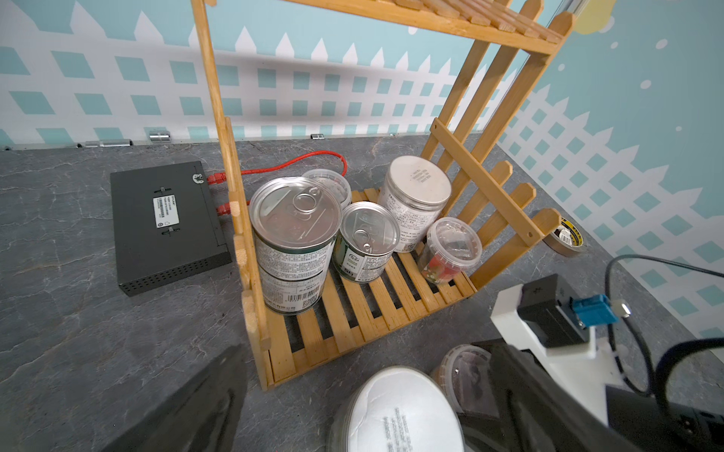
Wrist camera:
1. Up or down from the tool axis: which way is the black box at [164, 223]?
In the gripper's frame, pointing straight at the black box at [164, 223] requires the gripper to move down.
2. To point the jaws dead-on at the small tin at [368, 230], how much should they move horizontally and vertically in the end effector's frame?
Aligning the claw with the small tin at [368, 230] in gripper coordinates takes 0.4 centimeters right and 5.6 centimeters down.
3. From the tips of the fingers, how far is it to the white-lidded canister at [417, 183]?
Estimated at 23.7 centimeters.
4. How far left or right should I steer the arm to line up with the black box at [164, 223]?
23.3 centimeters left, approximately.
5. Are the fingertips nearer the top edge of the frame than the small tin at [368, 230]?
No.
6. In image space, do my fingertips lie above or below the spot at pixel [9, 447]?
In the photo, the fingertips are above the spot at pixel [9, 447].
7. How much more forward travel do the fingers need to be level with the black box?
The black box: 19.8 centimeters.
